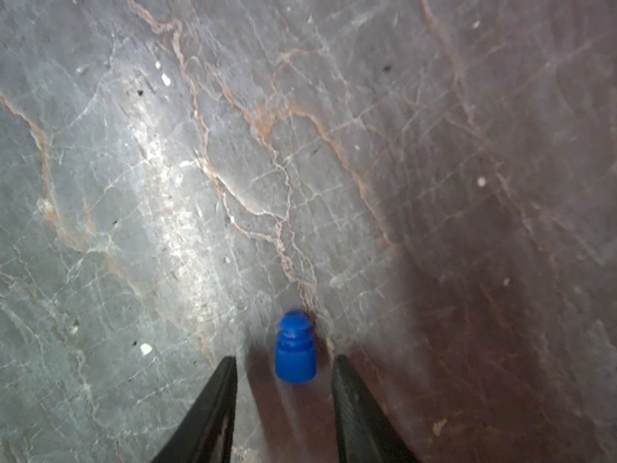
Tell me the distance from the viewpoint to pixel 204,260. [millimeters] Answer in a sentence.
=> The z-distance from the camera to pixel 204,260 is 101 mm.
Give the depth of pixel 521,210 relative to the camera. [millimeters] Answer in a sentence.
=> The camera is separated from pixel 521,210 by 110 mm.
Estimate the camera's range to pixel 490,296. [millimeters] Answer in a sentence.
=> Pixel 490,296 is at a depth of 112 mm.
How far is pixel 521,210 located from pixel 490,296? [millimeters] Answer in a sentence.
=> The vector from pixel 521,210 to pixel 490,296 has a length of 33 mm.
